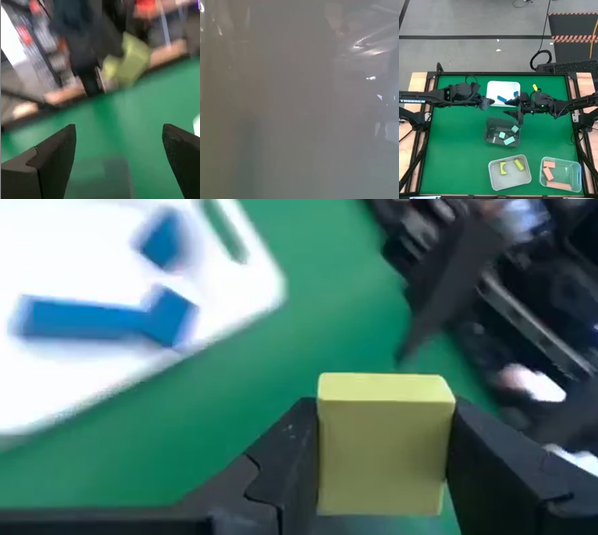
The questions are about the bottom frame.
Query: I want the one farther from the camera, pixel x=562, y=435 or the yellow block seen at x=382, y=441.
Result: pixel x=562, y=435
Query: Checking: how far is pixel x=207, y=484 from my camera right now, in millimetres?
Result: roughly 67 millimetres
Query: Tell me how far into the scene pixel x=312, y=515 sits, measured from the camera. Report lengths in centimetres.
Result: roughly 9.3 centimetres
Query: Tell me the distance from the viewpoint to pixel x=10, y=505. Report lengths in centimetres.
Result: roughly 22.9 centimetres
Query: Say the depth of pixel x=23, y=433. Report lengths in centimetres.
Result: roughly 23.5 centimetres
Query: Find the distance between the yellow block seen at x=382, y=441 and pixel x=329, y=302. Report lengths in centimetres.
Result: roughly 35.7 centimetres
